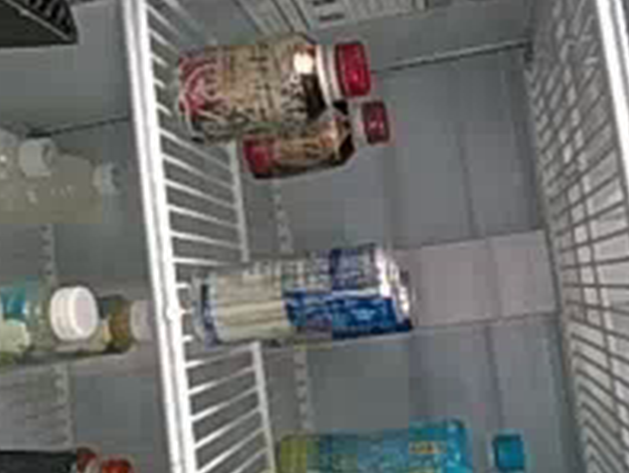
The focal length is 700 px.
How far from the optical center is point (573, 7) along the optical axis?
478 millimetres

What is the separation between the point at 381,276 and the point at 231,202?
0.207m

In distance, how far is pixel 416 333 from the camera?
2.433 feet

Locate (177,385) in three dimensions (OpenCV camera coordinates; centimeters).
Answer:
(-8.3, 9.0, 41.9)

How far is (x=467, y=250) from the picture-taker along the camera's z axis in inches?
28.26

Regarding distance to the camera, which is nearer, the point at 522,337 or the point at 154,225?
the point at 154,225

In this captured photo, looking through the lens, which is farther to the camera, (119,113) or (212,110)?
(119,113)

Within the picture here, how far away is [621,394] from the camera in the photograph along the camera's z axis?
1.693 ft

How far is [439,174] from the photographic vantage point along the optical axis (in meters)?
0.746

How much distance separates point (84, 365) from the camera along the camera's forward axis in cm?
80.1

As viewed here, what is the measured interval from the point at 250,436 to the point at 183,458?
6.30 inches

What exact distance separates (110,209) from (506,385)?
482 millimetres

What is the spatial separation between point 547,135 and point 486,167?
0.257 feet

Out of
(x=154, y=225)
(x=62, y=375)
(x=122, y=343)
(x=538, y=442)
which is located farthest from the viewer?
(x=62, y=375)

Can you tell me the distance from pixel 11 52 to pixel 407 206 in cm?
40.9

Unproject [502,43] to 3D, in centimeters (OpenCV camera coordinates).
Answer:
(18.8, -19.3, 69.0)

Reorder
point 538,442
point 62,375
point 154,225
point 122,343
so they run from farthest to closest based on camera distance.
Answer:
point 62,375
point 538,442
point 122,343
point 154,225

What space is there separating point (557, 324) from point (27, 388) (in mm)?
576

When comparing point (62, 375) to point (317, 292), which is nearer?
point (317, 292)

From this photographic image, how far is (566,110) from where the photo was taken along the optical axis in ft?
1.813

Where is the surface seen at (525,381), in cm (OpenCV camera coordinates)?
(22.0, 15.2, 71.5)

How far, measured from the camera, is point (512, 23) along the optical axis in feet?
2.101

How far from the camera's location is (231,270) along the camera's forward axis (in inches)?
17.84
